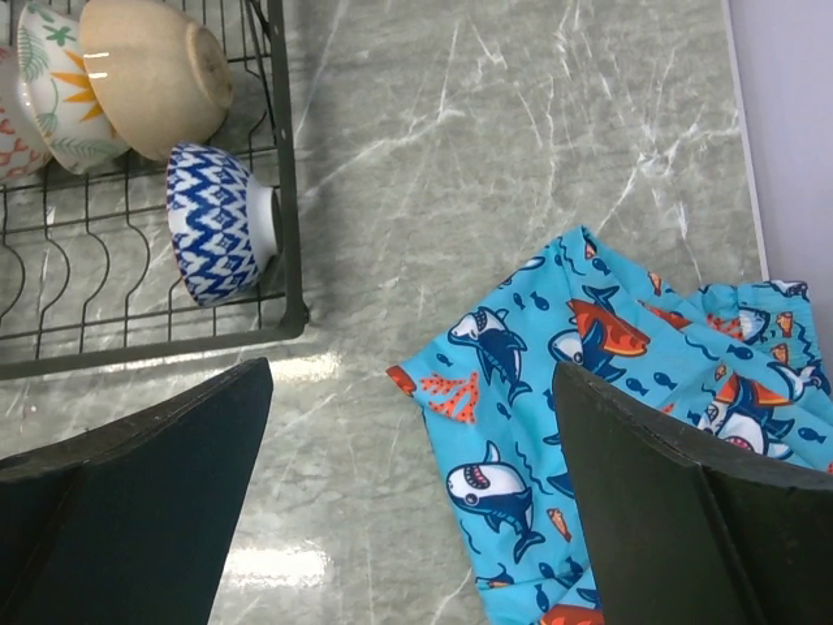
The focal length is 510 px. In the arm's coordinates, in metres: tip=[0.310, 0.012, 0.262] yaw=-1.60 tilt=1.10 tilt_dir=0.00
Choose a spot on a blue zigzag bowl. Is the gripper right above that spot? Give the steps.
Blue zigzag bowl: at (215, 222)
Going straight down, the gripper lands at: (440, 405)
Gap right in the picture ≈ -0.136 m
Gap up in the picture ≈ 0.108 m
Picture right, in the arm's axes = (cos(yaw), sin(yaw)) = (cos(-1.60), sin(-1.60)) = (-0.029, -1.000)
Picture up, in the arm's axes = (-sin(yaw), cos(yaw)) = (1.000, -0.029)
Move = gap right * picture right + gap up * picture up = -0.136 * (-0.029, -1.000) + 0.108 * (1.000, -0.029) = (0.112, 0.133) m
New position = tip + move = (0.310, 0.012) + (0.112, 0.133) = (0.422, 0.145) m
Distance to move = sqrt(0.112^2 + 0.133^2) = 0.174 m
Lined up (within 0.02 m)? 0.174 >= 0.02, so no
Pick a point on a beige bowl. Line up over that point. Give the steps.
Beige bowl: at (156, 65)
Going straight down, the gripper lands at: (440, 405)
Gap right in the picture ≈ -0.190 m
Gap up in the picture ≈ 0.224 m
Picture right, in the arm's axes = (cos(yaw), sin(yaw)) = (cos(-1.60), sin(-1.60)) = (-0.029, -1.000)
Picture up, in the arm's axes = (-sin(yaw), cos(yaw)) = (1.000, -0.029)
Move = gap right * picture right + gap up * picture up = -0.190 * (-0.029, -1.000) + 0.224 * (1.000, -0.029) = (0.230, 0.184) m
New position = tip + move = (0.310, 0.012) + (0.230, 0.184) = (0.540, 0.196) m
Distance to move = sqrt(0.230^2 + 0.184^2) = 0.295 m
Already lined up (within 0.02 m)? 0.295 >= 0.02, so no
